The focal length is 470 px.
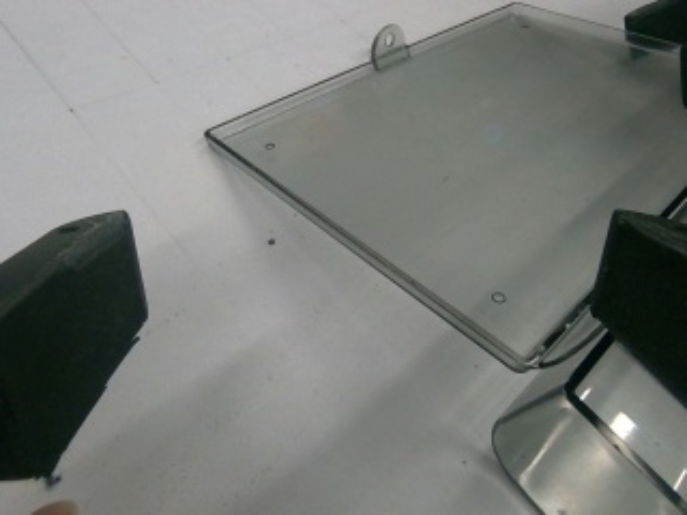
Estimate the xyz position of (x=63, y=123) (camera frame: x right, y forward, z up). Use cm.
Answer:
(-9.2, 15.2, 4.4)

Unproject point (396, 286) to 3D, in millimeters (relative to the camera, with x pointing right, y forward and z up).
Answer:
(16, 143, -9)

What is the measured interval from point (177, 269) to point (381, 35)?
145mm

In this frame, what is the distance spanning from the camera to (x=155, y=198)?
0.144m

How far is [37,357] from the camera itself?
59 millimetres

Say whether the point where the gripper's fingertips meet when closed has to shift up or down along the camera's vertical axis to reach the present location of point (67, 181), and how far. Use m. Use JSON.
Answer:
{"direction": "up", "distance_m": 0.019}

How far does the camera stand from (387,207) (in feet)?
0.523

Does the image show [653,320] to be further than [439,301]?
No

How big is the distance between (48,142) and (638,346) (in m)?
0.167

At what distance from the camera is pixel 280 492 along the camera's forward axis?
0.108m

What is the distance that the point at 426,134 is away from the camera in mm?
182

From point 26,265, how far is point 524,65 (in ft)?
0.733

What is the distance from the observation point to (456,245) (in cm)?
15.6

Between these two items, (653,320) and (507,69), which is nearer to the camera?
(653,320)

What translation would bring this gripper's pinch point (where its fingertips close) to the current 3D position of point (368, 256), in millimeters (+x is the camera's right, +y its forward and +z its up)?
(2, 40, -4)

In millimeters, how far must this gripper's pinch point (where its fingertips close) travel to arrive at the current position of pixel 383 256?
42

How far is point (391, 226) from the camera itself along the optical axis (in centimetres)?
15.5

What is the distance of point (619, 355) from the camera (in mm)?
145

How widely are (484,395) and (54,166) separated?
0.145 m

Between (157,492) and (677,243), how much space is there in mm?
113

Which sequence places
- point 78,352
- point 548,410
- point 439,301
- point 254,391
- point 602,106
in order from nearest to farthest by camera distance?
1. point 78,352
2. point 548,410
3. point 254,391
4. point 439,301
5. point 602,106

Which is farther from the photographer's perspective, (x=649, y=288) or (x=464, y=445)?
(x=464, y=445)

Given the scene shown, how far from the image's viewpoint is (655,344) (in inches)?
2.82

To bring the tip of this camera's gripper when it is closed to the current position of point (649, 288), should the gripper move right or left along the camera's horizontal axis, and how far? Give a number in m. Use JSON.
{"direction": "right", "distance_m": 0.044}

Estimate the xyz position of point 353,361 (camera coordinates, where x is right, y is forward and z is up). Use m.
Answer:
(0.003, 0.128, -0.029)

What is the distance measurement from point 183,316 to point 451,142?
11.9cm

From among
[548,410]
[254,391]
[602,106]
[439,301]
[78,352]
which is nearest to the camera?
[78,352]
